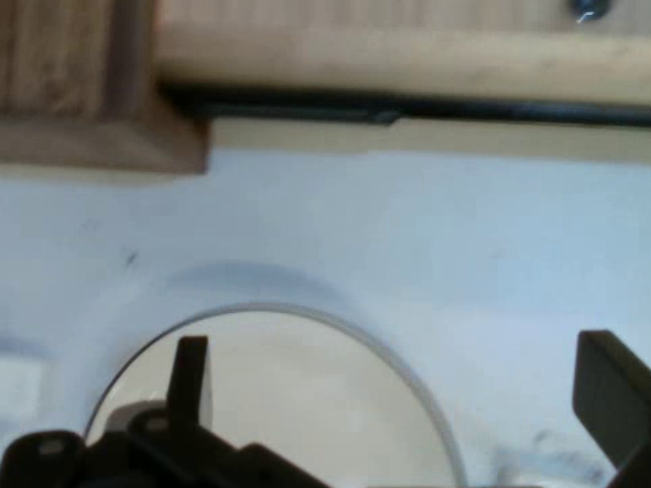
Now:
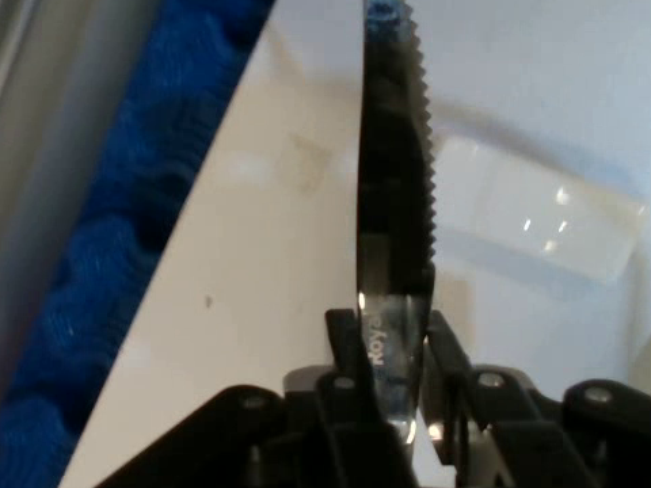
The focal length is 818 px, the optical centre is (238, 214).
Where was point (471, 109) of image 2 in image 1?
out of view
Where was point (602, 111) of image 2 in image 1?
[8, 319]
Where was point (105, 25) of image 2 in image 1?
out of view
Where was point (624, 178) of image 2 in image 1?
[30, 359]
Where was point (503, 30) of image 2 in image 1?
out of view
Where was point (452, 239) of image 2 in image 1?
out of view
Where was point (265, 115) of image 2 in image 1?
out of view
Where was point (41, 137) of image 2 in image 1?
out of view
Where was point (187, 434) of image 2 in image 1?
on the gripper
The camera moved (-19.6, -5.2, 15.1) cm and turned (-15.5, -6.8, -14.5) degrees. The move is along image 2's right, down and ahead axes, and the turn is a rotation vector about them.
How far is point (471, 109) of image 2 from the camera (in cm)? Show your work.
Same point in image 1: out of view, so can't triangulate
Depth ≈ 30.8 cm
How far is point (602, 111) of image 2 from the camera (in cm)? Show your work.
Same point in image 1: (8, 319)
Lens distortion: small
Without the rotation = (8, 319) rotated by (15.5, 6.8, 14.5) degrees = (117, 50)
Parallax in x = 117 - 602 = -485 px
Pixels from centre = 117 - 238 = -121 px
Depth = (focal length * move right - pixels from centre * move ahead) / parallax = (818 * (-19.6) - (-121) * 15.1) / (-485) = (-16032.8 - (-1827.1)) / (-485) = -14205.7 / (-485) = 29.3 cm
